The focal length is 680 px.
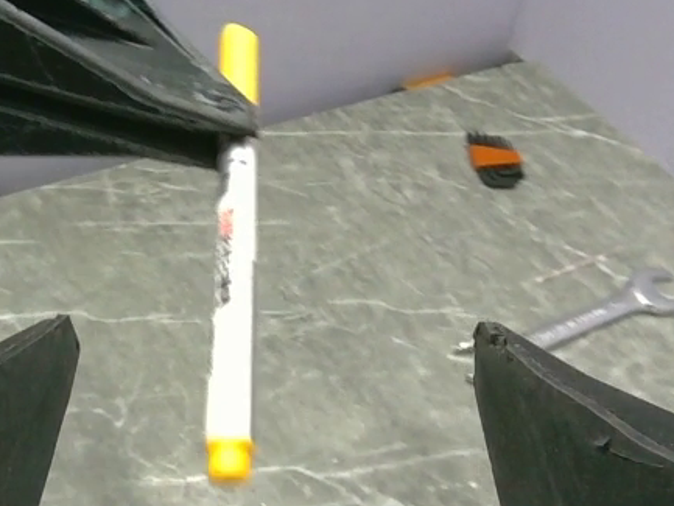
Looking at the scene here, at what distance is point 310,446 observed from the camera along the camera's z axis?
1.544 ft

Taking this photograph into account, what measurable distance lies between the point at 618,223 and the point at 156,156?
0.56 meters

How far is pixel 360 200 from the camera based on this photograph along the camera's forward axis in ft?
2.10

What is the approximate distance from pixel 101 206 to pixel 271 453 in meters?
0.28

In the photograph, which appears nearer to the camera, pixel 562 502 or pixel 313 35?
pixel 562 502

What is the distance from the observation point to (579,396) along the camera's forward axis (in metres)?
0.10

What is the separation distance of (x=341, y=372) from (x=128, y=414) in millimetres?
159

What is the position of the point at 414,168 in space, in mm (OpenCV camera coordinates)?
(76, -83, 676)

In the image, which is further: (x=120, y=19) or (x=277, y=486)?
(x=277, y=486)

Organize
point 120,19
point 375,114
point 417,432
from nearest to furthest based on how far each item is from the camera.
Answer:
point 120,19 → point 417,432 → point 375,114

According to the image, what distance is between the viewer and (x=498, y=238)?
0.62m

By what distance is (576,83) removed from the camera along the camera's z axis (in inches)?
31.04

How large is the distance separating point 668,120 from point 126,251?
1.795ft

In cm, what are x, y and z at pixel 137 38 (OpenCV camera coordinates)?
(-5.5, -5.9, 18.2)

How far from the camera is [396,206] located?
2.090 feet

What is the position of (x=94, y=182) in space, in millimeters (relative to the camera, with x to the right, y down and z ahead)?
(-228, -65, 618)

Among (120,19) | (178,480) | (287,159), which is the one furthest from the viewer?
(287,159)

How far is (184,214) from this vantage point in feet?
1.98

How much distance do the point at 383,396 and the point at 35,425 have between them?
395 millimetres

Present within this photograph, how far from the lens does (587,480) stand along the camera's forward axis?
0.304 feet

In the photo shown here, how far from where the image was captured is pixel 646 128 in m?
0.72

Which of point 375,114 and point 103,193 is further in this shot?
point 375,114

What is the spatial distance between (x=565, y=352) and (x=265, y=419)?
0.805 ft
